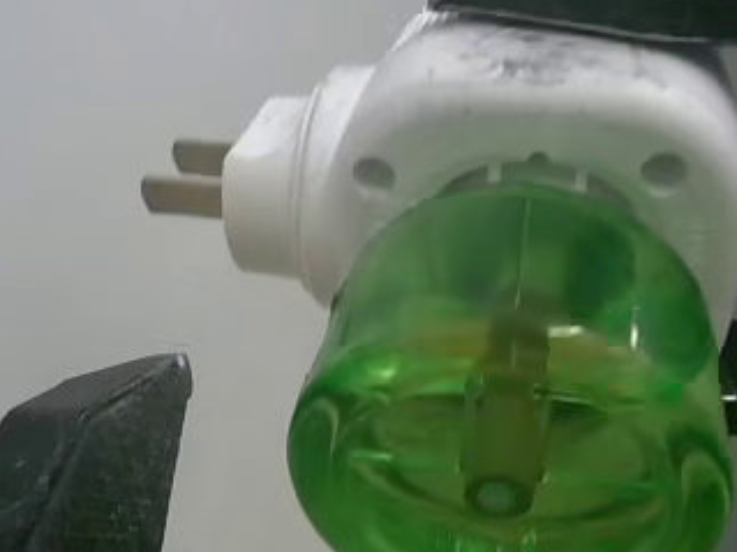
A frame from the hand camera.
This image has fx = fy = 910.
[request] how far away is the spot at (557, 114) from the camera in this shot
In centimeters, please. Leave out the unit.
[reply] 10.1
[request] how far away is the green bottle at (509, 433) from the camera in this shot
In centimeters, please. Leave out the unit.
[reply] 8.8
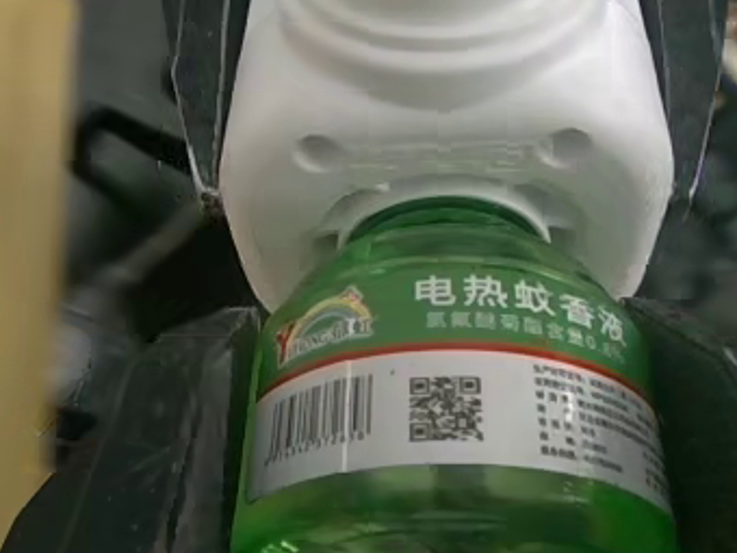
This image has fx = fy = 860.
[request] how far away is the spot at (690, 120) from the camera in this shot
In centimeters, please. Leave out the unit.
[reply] 11.3
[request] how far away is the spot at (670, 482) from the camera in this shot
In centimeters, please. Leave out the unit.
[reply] 7.9
